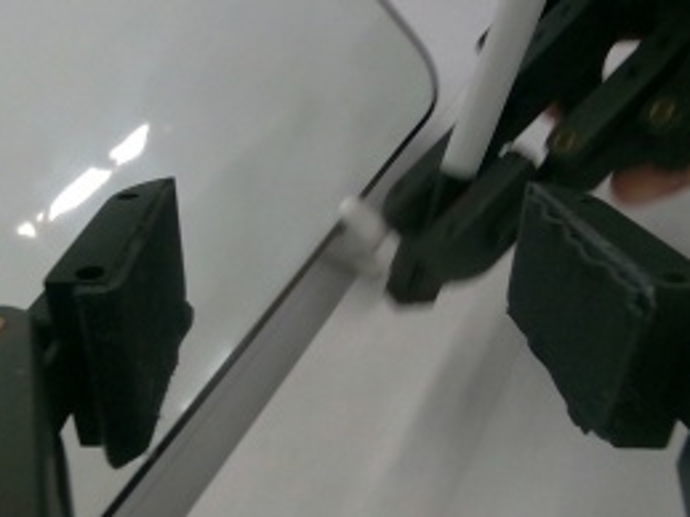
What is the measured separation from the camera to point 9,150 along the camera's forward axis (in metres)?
0.18

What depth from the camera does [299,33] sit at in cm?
26.3

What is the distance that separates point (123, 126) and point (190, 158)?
2.6 cm

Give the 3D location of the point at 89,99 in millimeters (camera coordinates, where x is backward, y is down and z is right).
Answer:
(-199, -56, -90)

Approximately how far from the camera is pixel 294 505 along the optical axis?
19.8 cm

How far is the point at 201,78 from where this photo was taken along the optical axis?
227 mm

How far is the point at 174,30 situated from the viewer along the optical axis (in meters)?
0.23

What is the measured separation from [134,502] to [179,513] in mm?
17

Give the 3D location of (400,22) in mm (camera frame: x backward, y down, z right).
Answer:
(-303, -121, 28)

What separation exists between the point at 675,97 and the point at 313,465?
6.28 inches

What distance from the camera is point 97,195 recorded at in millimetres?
192

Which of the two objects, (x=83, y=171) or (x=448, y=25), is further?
(x=448, y=25)

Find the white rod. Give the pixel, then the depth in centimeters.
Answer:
[502, 70], 14.8 centimeters

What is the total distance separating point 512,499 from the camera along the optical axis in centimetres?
20.1

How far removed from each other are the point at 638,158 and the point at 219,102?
0.15 metres

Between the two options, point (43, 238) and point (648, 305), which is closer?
point (648, 305)

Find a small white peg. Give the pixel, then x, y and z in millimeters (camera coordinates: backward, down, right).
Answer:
(363,225), at (-243, -14, 7)

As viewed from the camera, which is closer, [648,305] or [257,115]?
[648,305]

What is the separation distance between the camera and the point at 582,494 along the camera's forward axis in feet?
0.66
